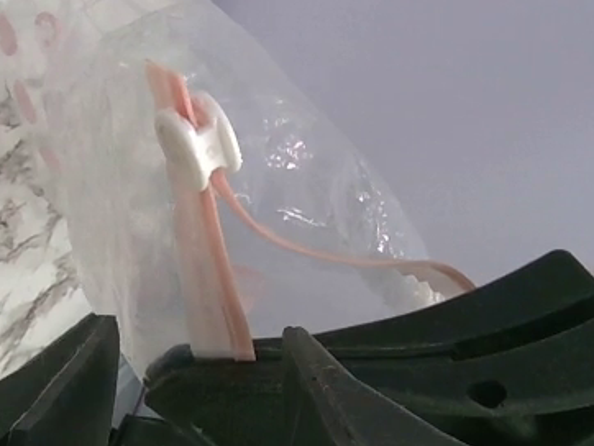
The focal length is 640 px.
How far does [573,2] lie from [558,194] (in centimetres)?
16.3

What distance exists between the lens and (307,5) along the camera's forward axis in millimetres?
613

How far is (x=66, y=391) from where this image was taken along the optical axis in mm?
99

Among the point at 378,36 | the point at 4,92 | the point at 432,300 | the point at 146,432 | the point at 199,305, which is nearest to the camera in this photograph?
the point at 199,305

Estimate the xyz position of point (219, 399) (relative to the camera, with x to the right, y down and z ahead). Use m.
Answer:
(-0.019, 0.042, 0.152)

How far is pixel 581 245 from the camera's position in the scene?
622 mm

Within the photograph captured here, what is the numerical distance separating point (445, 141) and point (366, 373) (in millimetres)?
490

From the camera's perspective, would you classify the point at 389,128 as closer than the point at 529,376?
No

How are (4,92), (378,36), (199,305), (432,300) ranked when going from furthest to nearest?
(378,36), (4,92), (432,300), (199,305)

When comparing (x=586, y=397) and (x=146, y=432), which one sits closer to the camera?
(x=586, y=397)

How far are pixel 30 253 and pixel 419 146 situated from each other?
372 mm

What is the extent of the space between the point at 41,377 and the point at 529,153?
1.881ft

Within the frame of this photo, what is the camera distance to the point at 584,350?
0.533 feet

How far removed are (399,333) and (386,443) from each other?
9.6cm

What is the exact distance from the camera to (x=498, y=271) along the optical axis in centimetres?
65.0

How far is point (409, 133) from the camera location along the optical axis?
0.630m

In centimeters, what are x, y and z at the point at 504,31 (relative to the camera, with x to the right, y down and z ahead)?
(17.5, -16.3, 58.1)

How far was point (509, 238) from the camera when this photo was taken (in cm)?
63.8

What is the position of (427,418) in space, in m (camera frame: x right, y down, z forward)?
(0.031, 0.047, 0.156)

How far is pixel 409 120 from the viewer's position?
0.626 metres

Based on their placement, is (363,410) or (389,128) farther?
(389,128)

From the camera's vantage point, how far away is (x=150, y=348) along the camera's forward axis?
166 mm

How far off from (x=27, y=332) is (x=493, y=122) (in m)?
0.439
